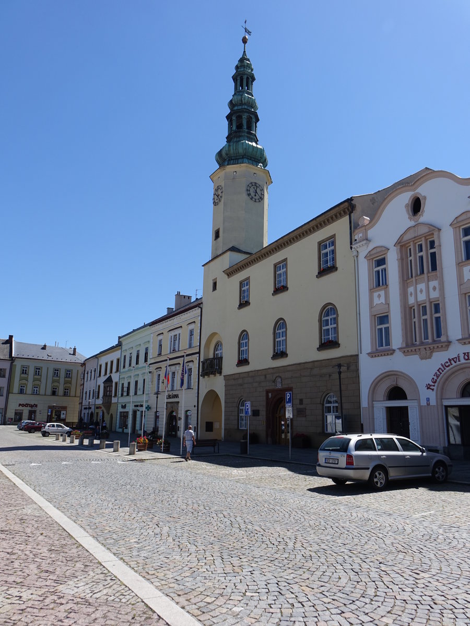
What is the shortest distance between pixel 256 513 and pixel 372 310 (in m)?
16.9

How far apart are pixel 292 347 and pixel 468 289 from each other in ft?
41.0

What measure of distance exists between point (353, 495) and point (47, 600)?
365 inches

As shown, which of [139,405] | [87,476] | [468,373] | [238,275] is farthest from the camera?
[139,405]

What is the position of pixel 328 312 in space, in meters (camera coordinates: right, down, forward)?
(5.46, -0.02, 29.08)

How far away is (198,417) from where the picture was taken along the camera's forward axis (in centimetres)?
4147

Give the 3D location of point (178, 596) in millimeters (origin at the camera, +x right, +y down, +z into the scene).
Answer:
(-598, 3022, 5285)

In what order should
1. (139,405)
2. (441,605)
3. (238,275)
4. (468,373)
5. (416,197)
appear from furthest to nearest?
(139,405)
(238,275)
(416,197)
(468,373)
(441,605)

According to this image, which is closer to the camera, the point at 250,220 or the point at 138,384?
the point at 250,220

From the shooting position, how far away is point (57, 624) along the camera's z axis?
452 centimetres

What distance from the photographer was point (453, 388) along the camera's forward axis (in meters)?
21.0

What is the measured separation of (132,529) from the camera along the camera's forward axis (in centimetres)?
852

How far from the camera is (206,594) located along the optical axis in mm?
5352

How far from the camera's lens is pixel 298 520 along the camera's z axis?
31.0 ft

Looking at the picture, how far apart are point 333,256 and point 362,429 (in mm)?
10142

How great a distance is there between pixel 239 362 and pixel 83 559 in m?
30.3

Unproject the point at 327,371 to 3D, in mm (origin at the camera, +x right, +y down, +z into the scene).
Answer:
(5159, 3289, 27781)

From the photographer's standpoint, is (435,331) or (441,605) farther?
(435,331)

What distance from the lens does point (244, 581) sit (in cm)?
576

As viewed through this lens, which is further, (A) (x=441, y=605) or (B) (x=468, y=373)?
(B) (x=468, y=373)

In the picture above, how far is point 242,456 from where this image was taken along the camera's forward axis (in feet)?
82.1

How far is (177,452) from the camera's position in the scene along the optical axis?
2773 cm

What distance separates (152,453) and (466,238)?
19112 mm
